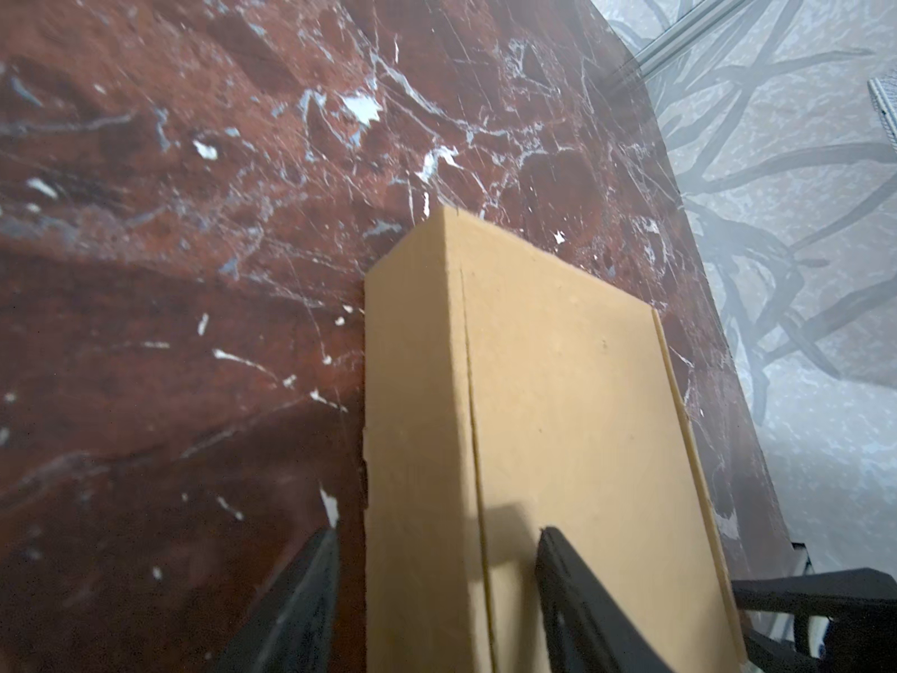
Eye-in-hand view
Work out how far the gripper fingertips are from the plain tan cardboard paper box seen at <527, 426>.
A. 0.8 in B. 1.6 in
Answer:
B. 1.6 in
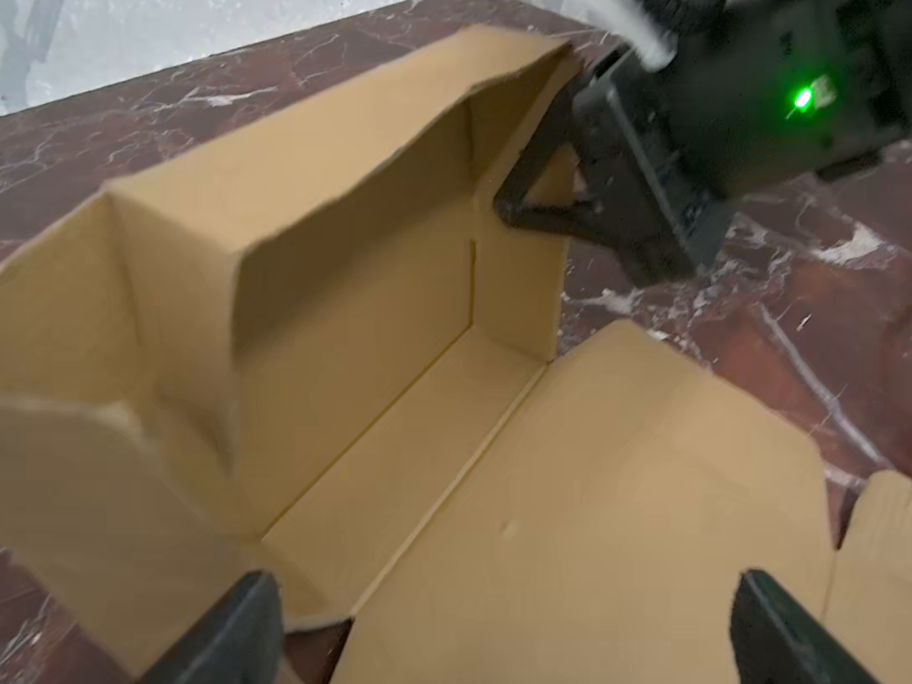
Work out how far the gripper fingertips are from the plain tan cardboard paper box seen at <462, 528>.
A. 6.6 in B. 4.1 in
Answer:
A. 6.6 in
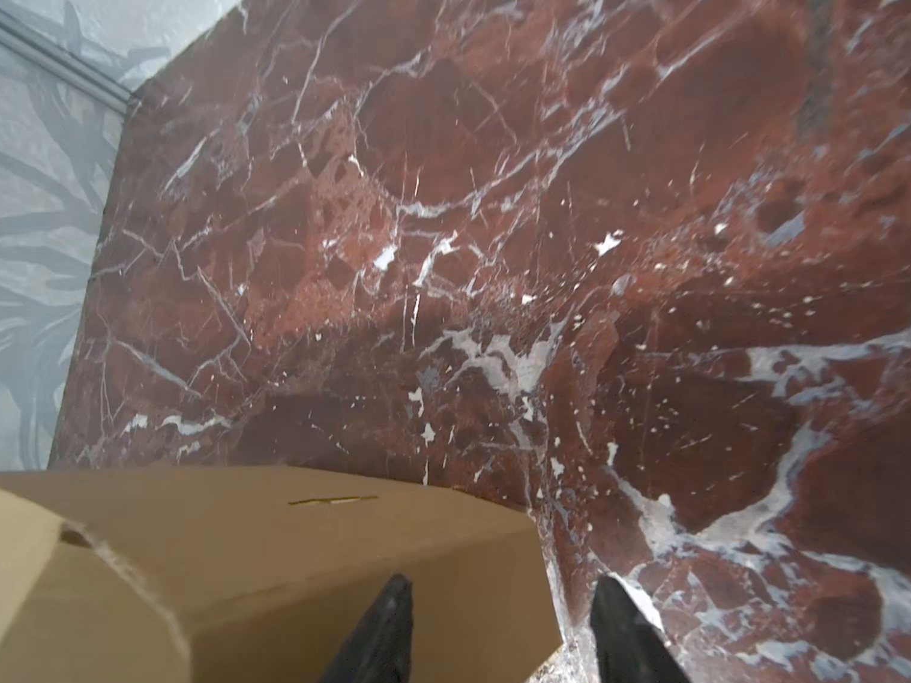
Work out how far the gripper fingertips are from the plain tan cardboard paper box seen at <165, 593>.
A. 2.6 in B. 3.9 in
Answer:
A. 2.6 in
